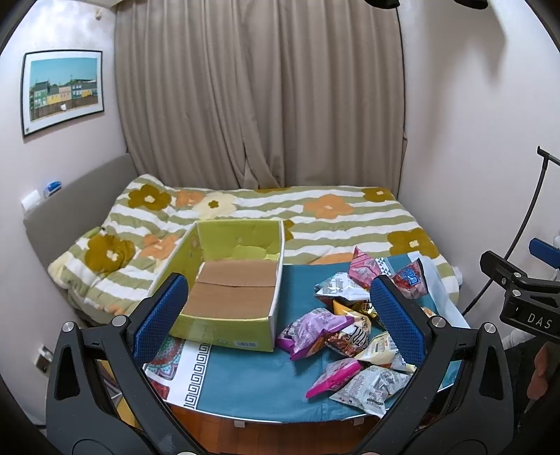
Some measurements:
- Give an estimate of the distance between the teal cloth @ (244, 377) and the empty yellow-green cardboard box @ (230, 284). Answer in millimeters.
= 251
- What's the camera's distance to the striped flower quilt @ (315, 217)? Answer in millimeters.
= 1143
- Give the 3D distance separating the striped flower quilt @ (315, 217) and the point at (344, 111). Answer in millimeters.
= 789
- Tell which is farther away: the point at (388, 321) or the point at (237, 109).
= point at (237, 109)
